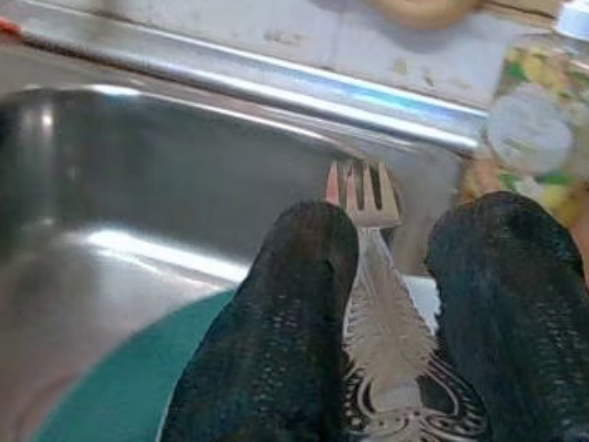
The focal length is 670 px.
Q1. Of the point at <588, 319> and the point at <121, 409>, which one is farther from the camera?
A1. Farther: the point at <121, 409>

Q2. please estimate depth for the point at <501, 422>
A rough figure will do.
A2. 0.07m from the camera.

Q3. Can you estimate how far the point at <297, 363> is from the point at <501, 422>? A rough figure will do.
A3. About 0.02m apart.

Q4. what is distance of the point at <80, 52> to the camera
A rough figure will do.
A4. About 0.62m.

Q5. Verify: the point at <75, 2> has smaller depth from the camera than the point at <433, 271>. (yes/no)
A5. No.

Q6. Estimate how far the point at <80, 52> lies from the point at <121, 409> in the physical scene. A rough figure will do.
A6. Roughly 0.47m.

Q7. Depth of the point at <297, 363> from the viewer? A rough figure will do.
A7. 0.07m, roughly.

Q8. Could you tell me how far apart the point at <588, 319> and the point at <433, 271> really are? A rough figure will do.
A8. approx 0.03m

